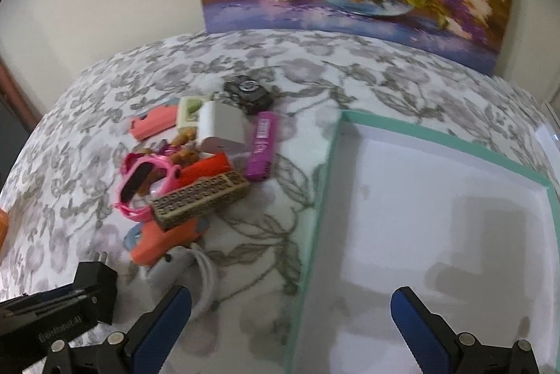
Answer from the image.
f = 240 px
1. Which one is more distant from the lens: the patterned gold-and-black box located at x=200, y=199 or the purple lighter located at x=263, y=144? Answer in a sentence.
Of the patterned gold-and-black box located at x=200, y=199 and the purple lighter located at x=263, y=144, the one farther from the camera is the purple lighter.
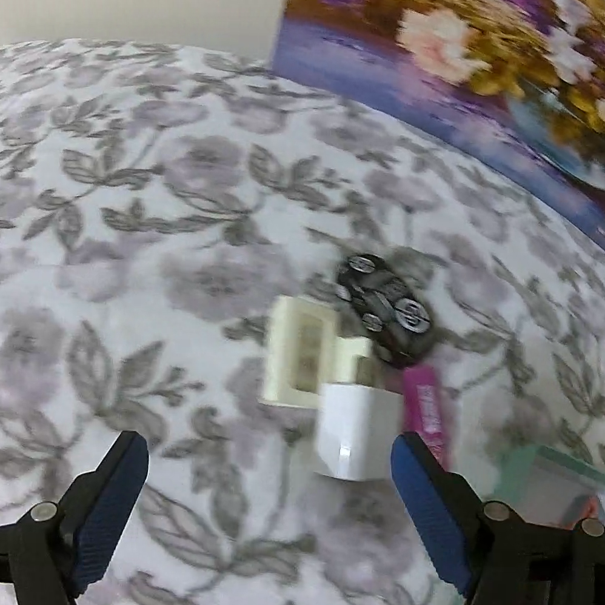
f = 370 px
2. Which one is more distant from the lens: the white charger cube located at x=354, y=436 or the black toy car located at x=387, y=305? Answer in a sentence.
Of the white charger cube located at x=354, y=436 and the black toy car located at x=387, y=305, the one farther from the camera is the black toy car.
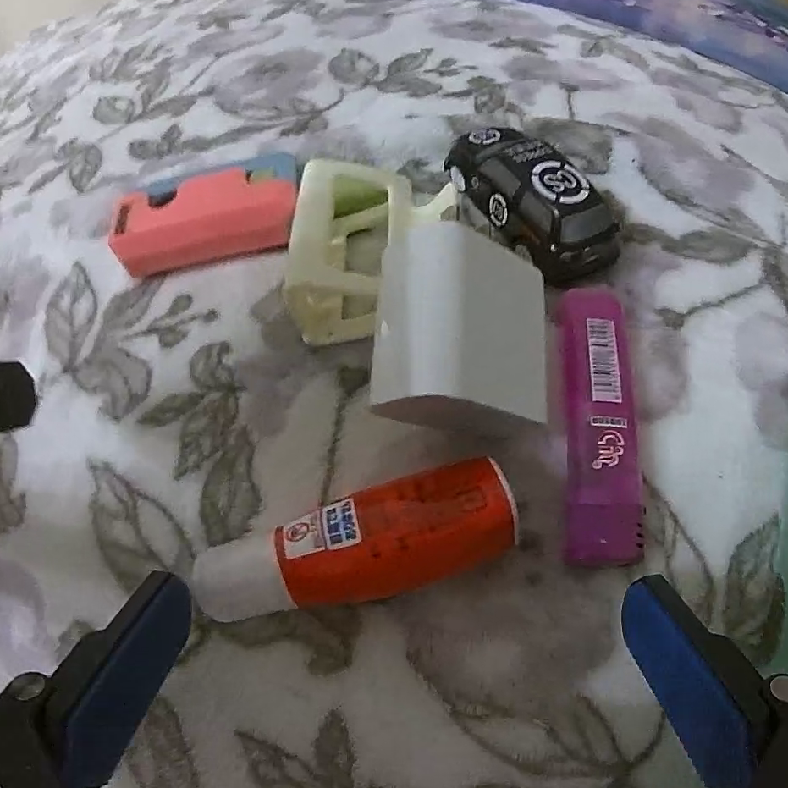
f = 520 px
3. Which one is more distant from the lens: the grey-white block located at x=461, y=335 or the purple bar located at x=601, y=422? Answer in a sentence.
Of the grey-white block located at x=461, y=335 and the purple bar located at x=601, y=422, the one farther from the camera is the purple bar.
